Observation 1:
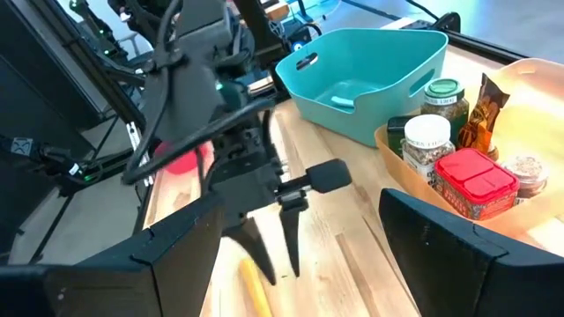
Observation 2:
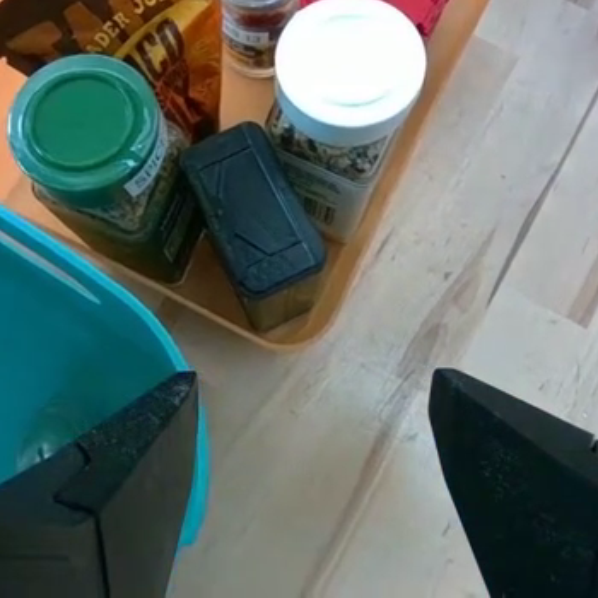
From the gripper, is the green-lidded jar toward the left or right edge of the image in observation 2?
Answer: left
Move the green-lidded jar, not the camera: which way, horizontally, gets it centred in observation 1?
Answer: left
